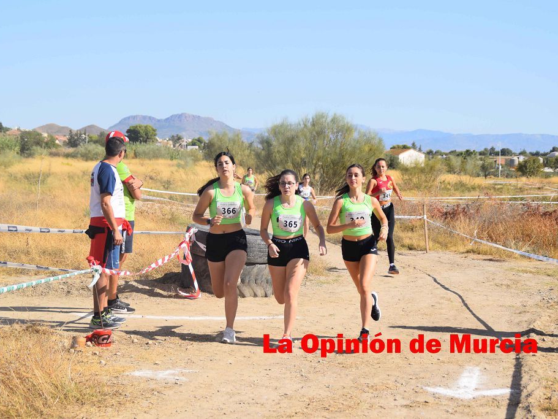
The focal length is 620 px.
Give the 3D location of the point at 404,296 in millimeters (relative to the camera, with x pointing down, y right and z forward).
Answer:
(1328, 1917, 9399)

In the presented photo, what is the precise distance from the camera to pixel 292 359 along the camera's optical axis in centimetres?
610

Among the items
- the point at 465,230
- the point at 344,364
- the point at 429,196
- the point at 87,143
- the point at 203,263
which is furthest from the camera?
the point at 87,143

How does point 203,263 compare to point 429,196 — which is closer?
point 203,263

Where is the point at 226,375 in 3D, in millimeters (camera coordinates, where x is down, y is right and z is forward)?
(1492, -473, 5553)

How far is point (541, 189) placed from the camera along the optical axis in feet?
125

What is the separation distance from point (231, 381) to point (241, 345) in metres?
1.23

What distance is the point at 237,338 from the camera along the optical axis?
687 cm

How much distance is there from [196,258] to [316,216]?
3135mm

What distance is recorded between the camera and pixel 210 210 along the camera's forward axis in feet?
22.2

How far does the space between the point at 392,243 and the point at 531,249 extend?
4661 mm

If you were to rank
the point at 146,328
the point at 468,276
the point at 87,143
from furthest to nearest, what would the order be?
the point at 87,143, the point at 468,276, the point at 146,328

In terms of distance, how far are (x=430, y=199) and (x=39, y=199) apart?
45.3ft

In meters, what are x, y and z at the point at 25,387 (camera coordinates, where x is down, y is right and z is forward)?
(1.30, -1.85, 4.52)

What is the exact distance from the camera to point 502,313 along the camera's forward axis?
27.0 feet

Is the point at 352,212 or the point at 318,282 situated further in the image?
the point at 318,282

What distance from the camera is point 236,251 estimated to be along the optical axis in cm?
666

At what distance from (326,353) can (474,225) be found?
10742 mm

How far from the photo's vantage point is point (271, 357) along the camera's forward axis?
617 centimetres

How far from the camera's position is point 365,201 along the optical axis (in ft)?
23.1

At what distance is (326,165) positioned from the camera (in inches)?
1170

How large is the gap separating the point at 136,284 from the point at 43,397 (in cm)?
507

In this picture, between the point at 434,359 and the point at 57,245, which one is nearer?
the point at 434,359
